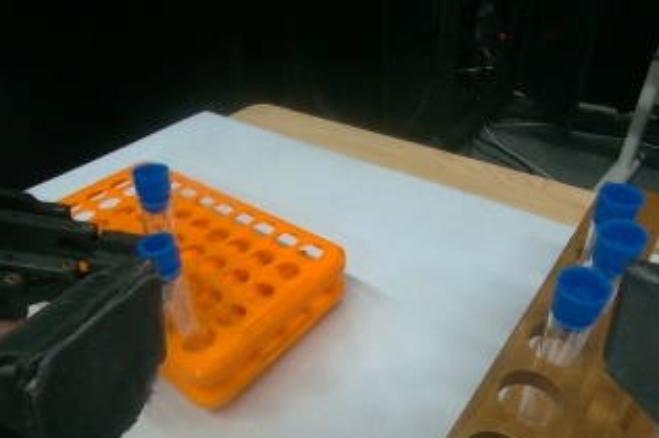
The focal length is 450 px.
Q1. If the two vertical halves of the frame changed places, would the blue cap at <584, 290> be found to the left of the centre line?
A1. Yes

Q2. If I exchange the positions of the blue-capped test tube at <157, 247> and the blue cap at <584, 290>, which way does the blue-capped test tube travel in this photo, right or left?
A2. Right

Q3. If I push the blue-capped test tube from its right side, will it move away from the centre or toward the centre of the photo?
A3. Away from the centre

